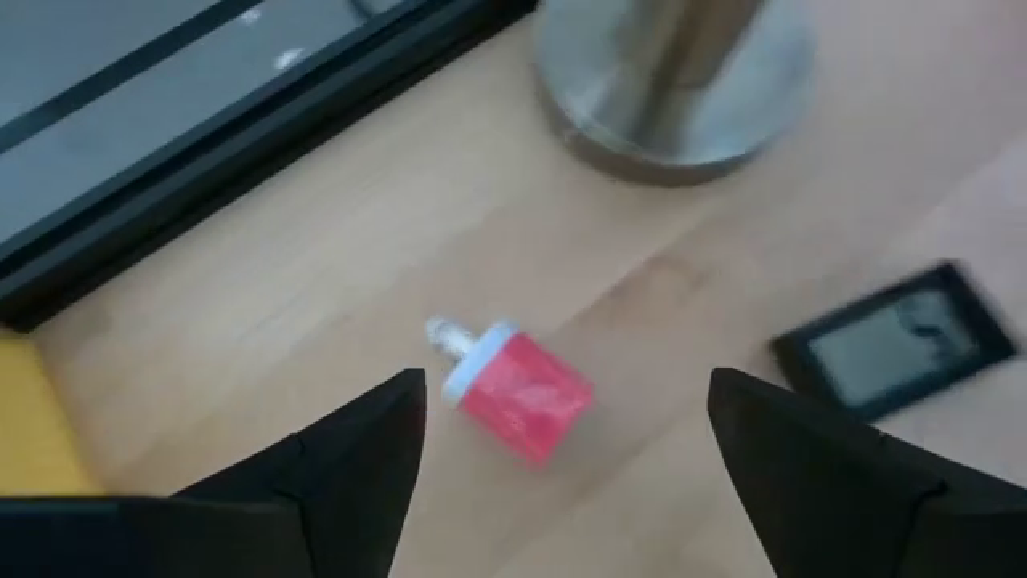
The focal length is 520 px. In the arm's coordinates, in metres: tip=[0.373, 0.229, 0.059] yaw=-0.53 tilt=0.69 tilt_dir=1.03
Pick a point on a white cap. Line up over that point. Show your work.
White cap: at (480, 360)
Spot straight below the gripper: (556, 402)
Gap right in the picture ≈ -0.020 m
Gap up in the picture ≈ 0.012 m
Picture right, in the arm's axes = (cos(yaw), sin(yaw)) = (cos(-0.53), sin(-0.53)) = (0.863, -0.506)
Picture up, in the arm's axes = (-sin(yaw), cos(yaw)) = (0.506, 0.863)
Move = gap right * picture right + gap up * picture up = -0.020 * (0.863, -0.506) + 0.012 * (0.506, 0.863) = (-0.011, 0.020) m
New position = tip + move = (0.373, 0.229) + (-0.011, 0.020) = (0.362, 0.249) m
Length of the move = sqrt((-0.011)^2 + 0.020^2) = 0.023 m
Lined up before the move (within 0.02 m)? 0.023 >= 0.02, so no
